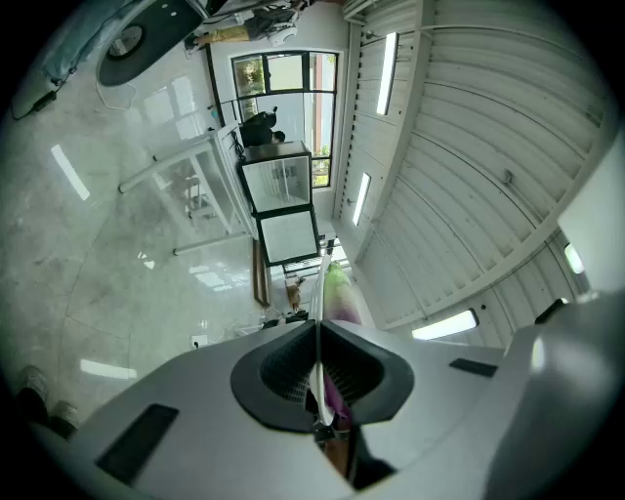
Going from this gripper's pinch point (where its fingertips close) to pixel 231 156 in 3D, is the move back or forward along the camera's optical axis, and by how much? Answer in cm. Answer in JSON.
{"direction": "forward", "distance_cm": 64.5}

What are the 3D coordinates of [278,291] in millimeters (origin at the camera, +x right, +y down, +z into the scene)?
(-1139, 1381, 4568)

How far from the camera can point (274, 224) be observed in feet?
3.65

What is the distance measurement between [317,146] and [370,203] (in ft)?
7.07

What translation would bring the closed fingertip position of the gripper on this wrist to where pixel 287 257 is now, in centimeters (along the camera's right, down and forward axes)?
(-22.1, 1.6, 105.7)

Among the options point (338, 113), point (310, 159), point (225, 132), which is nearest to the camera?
point (225, 132)

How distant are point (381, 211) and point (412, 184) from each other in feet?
3.10

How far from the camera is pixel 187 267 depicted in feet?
3.92

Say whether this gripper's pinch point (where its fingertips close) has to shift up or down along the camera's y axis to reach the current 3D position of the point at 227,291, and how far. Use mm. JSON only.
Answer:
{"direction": "down", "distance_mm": 573}

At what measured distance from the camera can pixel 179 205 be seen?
1178 mm

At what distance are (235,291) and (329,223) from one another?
12.891 ft

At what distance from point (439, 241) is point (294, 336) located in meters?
2.36

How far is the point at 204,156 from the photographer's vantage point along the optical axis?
68.5cm

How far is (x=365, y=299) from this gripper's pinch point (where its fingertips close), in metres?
4.15

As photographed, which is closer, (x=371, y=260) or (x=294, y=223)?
(x=294, y=223)

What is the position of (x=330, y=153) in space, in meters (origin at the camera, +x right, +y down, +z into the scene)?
(0.464, -2.706, 3.759)

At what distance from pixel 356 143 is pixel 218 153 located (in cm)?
350.6

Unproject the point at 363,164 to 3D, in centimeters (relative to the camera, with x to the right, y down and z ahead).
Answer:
(113.8, -193.9, 302.7)

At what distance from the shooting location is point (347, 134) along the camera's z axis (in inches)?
122.18

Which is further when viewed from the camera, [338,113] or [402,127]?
[338,113]

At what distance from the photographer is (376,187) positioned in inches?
110.39

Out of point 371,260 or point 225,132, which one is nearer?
point 225,132

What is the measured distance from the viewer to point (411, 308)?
2.41 metres

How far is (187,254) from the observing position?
124.3 centimetres

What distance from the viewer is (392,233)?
2700mm

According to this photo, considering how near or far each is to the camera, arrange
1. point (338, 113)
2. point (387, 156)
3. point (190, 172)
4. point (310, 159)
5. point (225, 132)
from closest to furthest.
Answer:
point (225, 132)
point (310, 159)
point (190, 172)
point (387, 156)
point (338, 113)

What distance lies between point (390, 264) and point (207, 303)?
10.627 ft
